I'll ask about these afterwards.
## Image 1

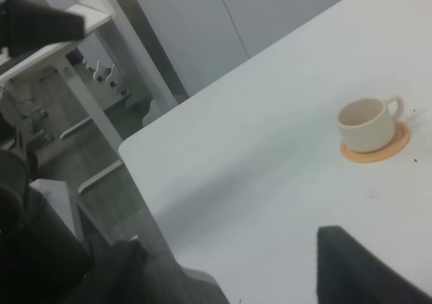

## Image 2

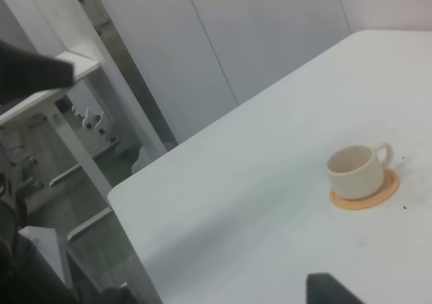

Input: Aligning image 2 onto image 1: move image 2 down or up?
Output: Up.
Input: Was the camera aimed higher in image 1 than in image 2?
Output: No.
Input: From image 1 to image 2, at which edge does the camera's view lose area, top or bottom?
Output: Bottom.
